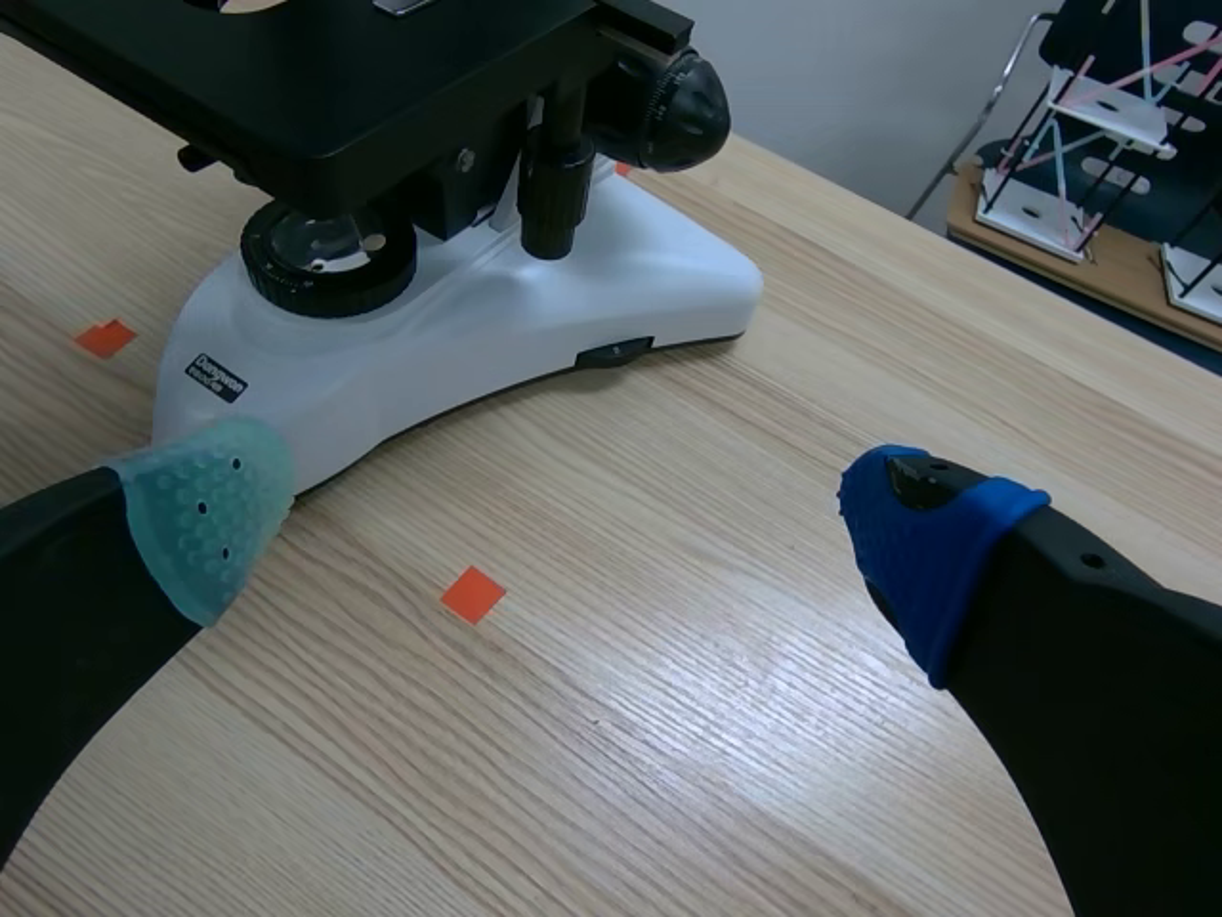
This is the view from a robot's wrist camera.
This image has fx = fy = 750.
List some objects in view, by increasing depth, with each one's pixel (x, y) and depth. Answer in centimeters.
orange tape square: [474, 593]; 30.9 cm
orange tape square: [104, 341]; 34.5 cm

